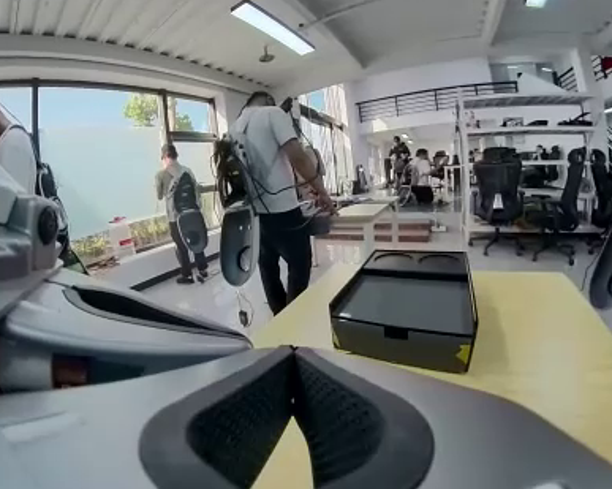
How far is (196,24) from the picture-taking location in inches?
300.94

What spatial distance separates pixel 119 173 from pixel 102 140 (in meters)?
1.91

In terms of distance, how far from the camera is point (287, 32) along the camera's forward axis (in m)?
7.79

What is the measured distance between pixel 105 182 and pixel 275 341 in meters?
12.72

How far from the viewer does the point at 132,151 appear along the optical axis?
33.786 ft

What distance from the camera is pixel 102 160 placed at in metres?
9.08

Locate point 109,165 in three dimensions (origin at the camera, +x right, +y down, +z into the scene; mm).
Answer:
(-9746, -3850, 9452)

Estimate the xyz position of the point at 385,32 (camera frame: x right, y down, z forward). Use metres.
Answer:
(4.233, -10.918, 9.547)

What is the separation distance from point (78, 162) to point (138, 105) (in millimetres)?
4511

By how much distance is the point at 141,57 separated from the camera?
8.29m

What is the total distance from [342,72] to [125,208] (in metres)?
15.04

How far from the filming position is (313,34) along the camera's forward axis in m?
9.66

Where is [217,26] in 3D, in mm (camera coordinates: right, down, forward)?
(-3992, -9975, 8102)

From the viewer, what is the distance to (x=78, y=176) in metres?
8.26

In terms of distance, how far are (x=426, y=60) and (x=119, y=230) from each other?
63.193 feet

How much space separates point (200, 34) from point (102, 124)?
656.1cm

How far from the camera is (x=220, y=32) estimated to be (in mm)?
8601

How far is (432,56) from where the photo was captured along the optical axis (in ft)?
35.27
